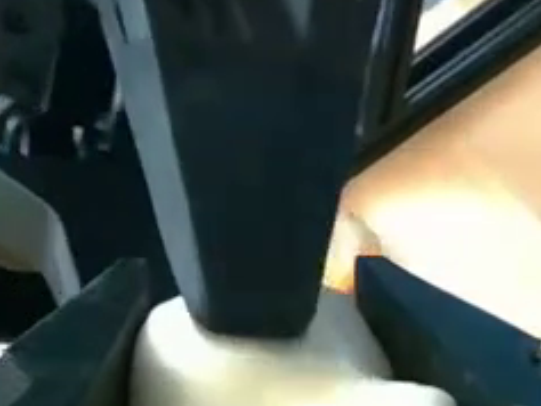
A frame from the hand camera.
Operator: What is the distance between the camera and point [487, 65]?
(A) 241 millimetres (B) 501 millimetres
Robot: B
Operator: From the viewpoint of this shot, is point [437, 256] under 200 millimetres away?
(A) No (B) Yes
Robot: A
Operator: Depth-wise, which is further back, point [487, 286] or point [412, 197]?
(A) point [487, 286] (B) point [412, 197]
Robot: B
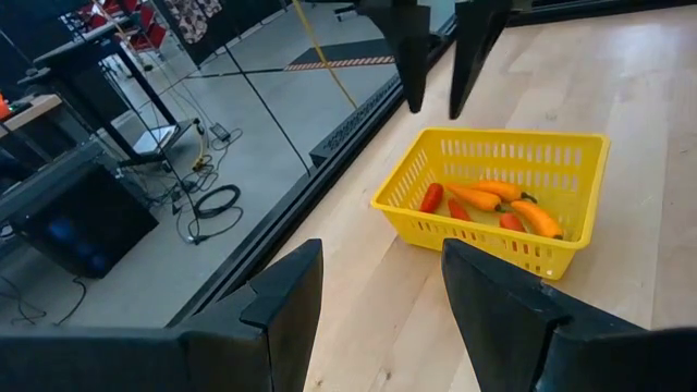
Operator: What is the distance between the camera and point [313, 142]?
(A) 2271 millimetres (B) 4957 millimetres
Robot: A
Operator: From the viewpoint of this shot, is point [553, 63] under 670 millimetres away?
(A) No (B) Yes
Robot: B
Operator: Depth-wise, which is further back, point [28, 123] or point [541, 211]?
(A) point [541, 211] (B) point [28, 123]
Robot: B
